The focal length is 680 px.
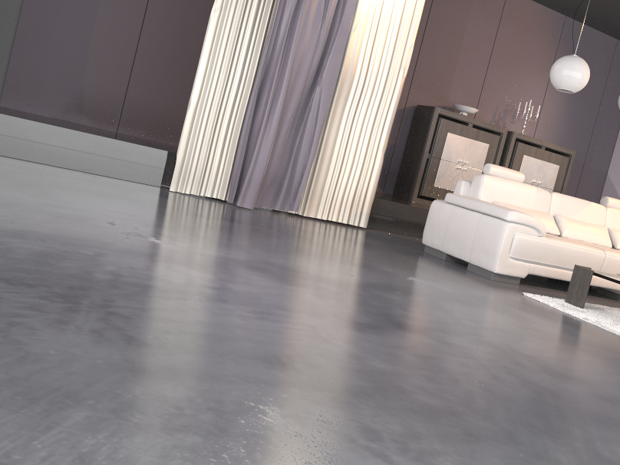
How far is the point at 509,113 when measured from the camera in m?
8.22

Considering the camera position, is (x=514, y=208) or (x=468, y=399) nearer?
(x=468, y=399)

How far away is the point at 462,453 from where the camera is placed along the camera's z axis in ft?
5.40

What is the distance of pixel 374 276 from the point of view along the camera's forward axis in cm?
383

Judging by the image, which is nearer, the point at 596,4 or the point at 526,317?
the point at 526,317

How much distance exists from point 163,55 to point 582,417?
519 cm

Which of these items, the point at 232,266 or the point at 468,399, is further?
the point at 232,266

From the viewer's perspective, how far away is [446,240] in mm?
5414

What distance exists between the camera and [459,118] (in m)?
7.42

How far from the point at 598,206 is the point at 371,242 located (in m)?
2.34

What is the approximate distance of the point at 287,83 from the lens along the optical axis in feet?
17.8

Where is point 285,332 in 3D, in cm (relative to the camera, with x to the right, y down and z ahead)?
(-8, 33, 228)

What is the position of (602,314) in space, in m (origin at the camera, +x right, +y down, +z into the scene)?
(1.95, 0.55, 4.52)

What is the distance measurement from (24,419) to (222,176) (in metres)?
4.38

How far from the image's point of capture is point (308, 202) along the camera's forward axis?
5963mm

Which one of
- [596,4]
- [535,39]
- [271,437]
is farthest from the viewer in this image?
[535,39]

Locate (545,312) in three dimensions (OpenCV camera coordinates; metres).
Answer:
(1.41, 0.48, 4.08)

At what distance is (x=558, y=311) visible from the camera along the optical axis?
14.0 ft

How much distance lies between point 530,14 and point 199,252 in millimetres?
6366

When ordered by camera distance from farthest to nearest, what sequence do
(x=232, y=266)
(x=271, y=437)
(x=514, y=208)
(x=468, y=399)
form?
1. (x=514, y=208)
2. (x=232, y=266)
3. (x=468, y=399)
4. (x=271, y=437)

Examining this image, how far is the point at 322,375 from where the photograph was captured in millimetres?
1949

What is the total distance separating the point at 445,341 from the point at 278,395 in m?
1.17

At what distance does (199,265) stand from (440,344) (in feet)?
3.53
